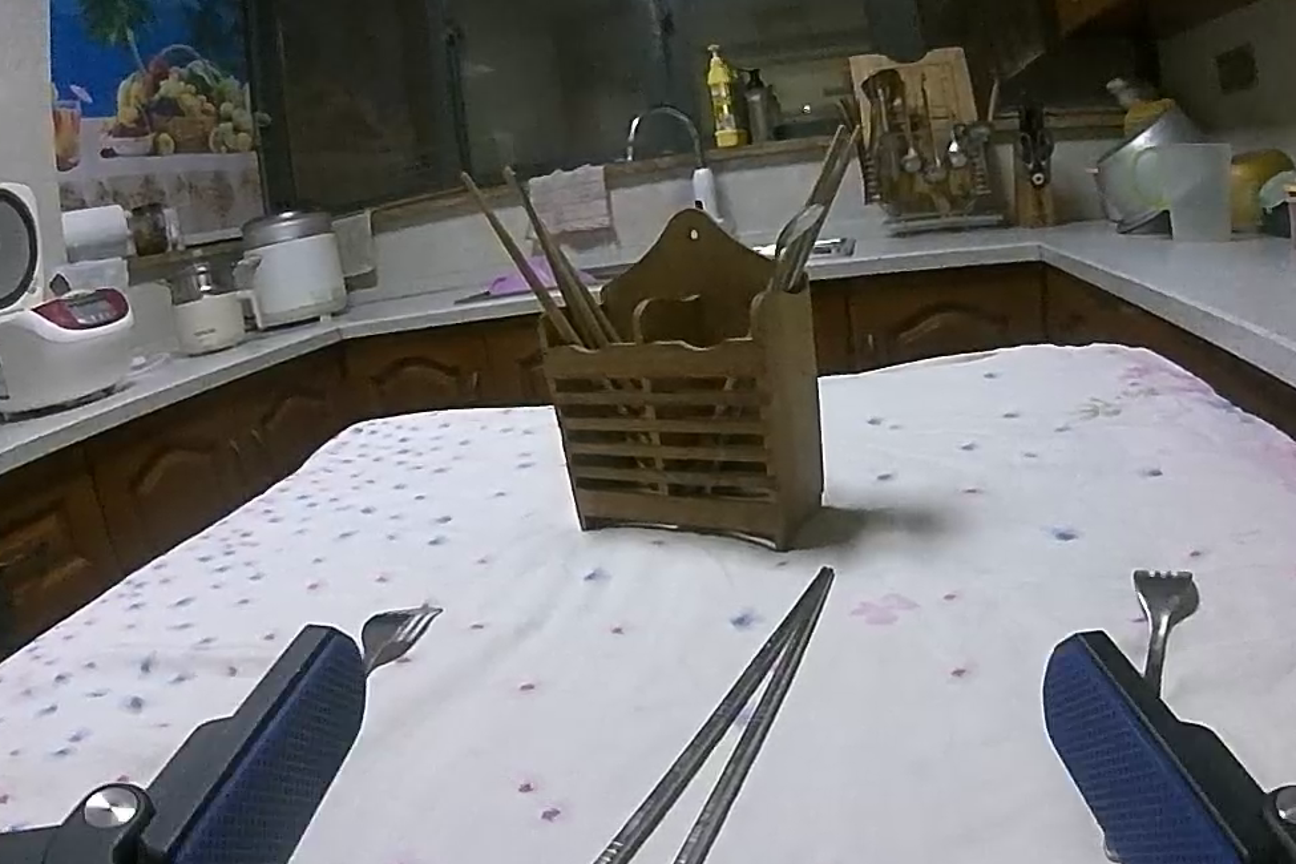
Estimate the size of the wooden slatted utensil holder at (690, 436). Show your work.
Real span ≈ 18.6 cm
Opposite edges: (669, 222), (692, 529)
Span in pixels = √((692 − 669)² + (529 − 222)²) = 308 px
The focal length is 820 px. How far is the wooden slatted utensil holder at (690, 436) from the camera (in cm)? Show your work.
Distance from the camera = focal length × real span / span in pixels = 820 × 18.6 / 308 = 49.5 cm
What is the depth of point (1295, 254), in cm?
87.6
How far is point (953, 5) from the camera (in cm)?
187.7
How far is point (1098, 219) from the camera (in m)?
1.744
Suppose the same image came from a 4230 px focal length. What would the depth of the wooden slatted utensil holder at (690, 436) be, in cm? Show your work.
Distance from the camera = focal length × real span / span in pixels = 4230 × 18.6 / 308 = 255.4 cm
